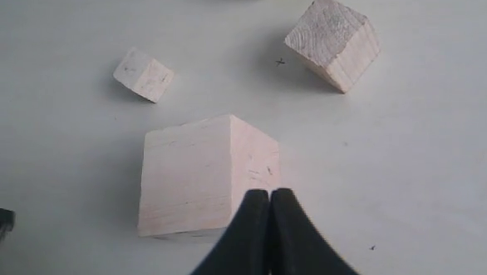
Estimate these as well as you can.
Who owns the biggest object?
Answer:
I can't tell who owns it from the photo.
Fingertips: closer than 17 cm to the small bare-wood cube located at (143, 73)?
Answer:
No.
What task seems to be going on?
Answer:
handling wooden blocks
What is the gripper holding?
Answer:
nothing that can be seen
